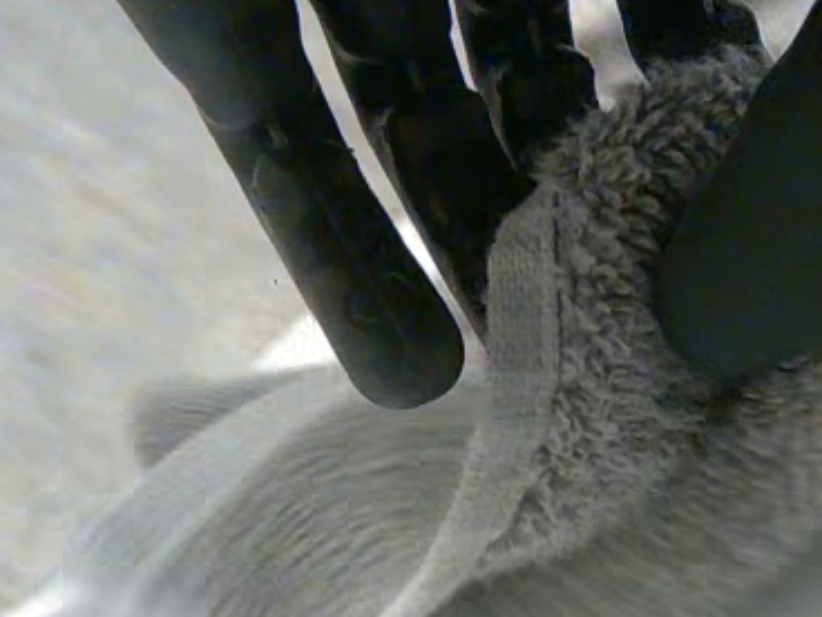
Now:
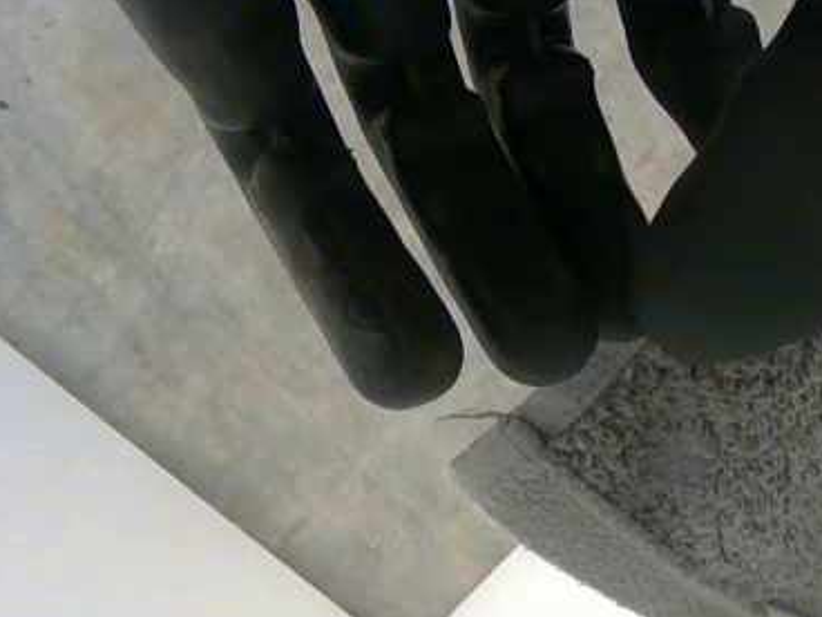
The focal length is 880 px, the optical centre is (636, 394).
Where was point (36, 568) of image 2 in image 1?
out of view
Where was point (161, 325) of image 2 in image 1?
out of view
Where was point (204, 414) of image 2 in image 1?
out of view
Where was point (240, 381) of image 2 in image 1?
out of view
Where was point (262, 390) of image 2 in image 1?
out of view
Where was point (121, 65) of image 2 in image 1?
out of view
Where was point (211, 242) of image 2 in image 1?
out of view
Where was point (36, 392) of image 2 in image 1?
out of view
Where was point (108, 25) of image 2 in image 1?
out of view
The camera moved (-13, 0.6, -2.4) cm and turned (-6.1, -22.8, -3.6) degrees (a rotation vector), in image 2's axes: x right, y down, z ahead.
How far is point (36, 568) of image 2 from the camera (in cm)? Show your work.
In image 1: out of view, so can't triangulate
Estimated depth ≈ 46.5 cm
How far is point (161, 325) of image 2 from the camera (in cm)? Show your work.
In image 1: out of view, so can't triangulate
Estimated depth ≈ 62.0 cm
